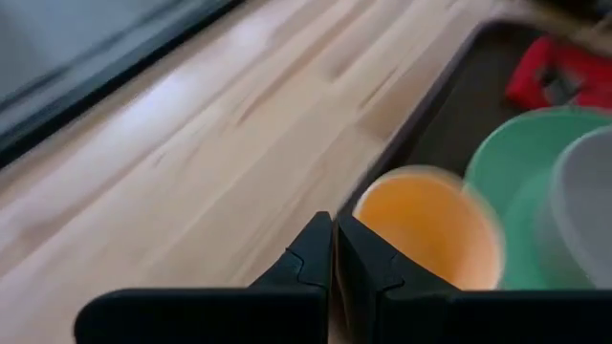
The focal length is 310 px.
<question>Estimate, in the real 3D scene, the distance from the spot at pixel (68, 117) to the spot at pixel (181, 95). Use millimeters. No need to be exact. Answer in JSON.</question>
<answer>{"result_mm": 115}</answer>
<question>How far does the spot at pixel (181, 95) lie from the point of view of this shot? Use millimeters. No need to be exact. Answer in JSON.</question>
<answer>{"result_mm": 345}</answer>
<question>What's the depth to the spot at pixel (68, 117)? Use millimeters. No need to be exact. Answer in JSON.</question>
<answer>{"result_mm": 320}</answer>
